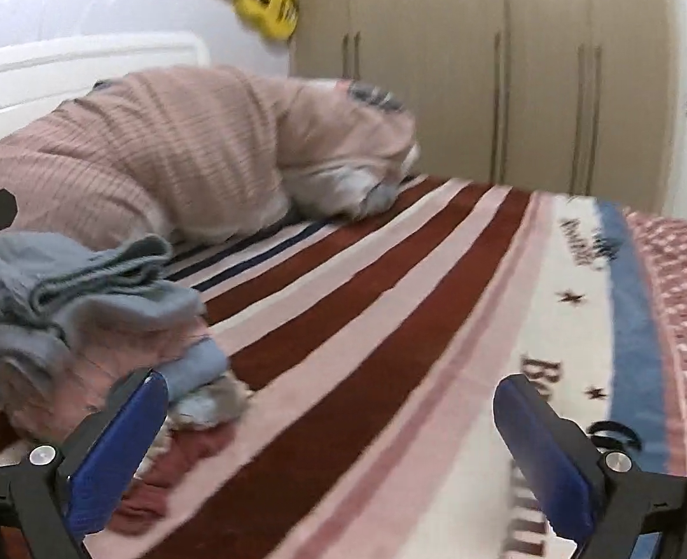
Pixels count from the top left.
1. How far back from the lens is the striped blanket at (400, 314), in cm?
54.5 cm.
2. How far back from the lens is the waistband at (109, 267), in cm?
23.9 cm.
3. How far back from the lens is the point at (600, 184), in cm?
157.6 cm.
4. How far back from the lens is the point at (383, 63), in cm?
187.7 cm.
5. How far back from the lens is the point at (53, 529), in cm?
4.4 cm.
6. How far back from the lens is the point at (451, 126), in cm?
185.2 cm.
